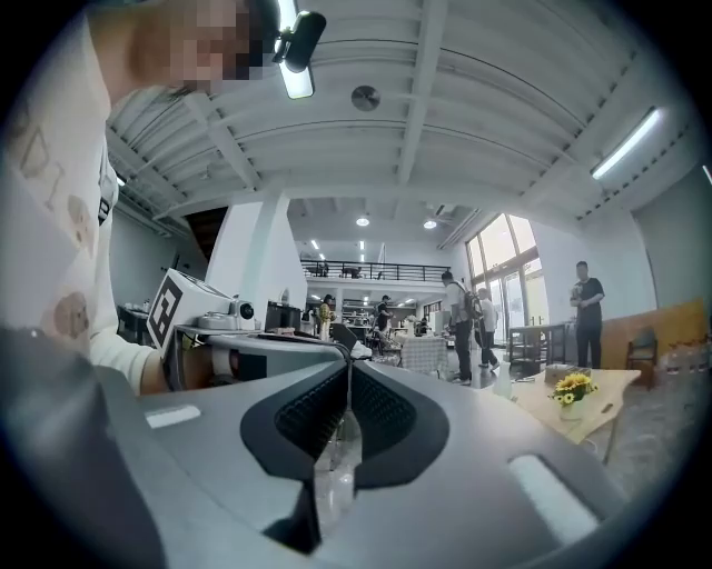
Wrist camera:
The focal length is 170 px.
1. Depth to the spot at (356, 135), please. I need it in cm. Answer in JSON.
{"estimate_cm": 140.6}
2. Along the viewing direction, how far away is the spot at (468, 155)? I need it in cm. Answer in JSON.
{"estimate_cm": 139.8}
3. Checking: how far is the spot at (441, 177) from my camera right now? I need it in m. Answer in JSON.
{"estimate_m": 1.784}
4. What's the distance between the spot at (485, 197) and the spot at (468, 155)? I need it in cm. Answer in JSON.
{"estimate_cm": 62.6}
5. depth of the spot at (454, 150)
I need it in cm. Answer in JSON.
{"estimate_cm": 139.8}
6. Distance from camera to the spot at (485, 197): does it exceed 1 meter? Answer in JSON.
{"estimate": true}
